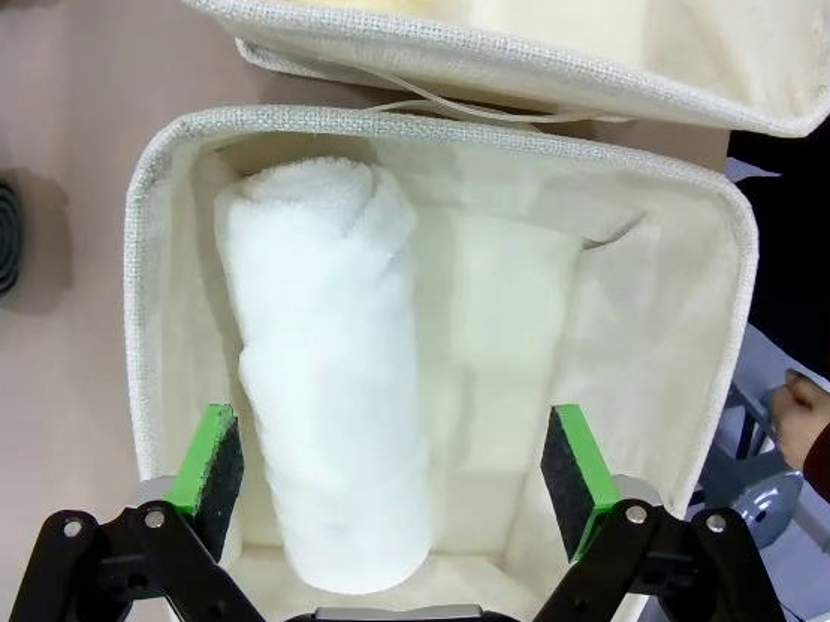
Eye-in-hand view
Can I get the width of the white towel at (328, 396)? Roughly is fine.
The width of the white towel at (328, 396) is 7 cm.
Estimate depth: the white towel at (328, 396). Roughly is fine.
The distance from the camera to the white towel at (328, 396) is 21 cm.
